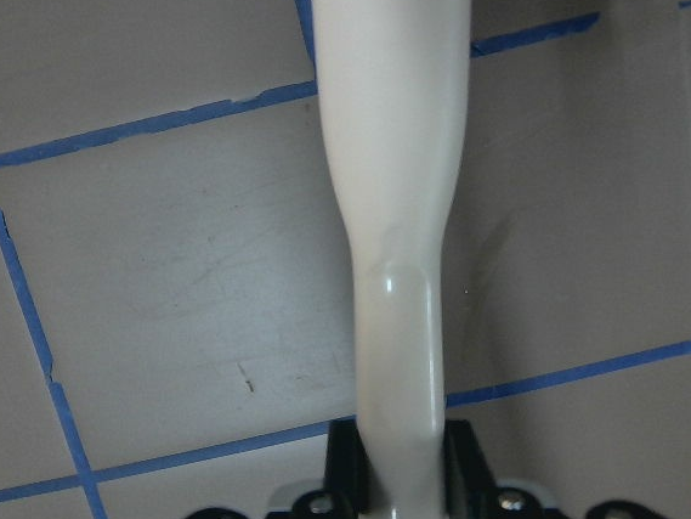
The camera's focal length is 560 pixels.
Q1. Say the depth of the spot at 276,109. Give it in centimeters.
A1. Around 37.5 centimeters.

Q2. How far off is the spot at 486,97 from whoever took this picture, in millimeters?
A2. It's 373 millimeters away.

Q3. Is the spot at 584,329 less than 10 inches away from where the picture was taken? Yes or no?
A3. no

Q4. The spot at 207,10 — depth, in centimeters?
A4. It's 36.3 centimeters away.

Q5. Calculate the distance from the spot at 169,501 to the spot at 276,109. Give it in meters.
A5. Roughly 0.302 meters in a straight line.

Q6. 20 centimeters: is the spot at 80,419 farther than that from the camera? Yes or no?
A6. yes

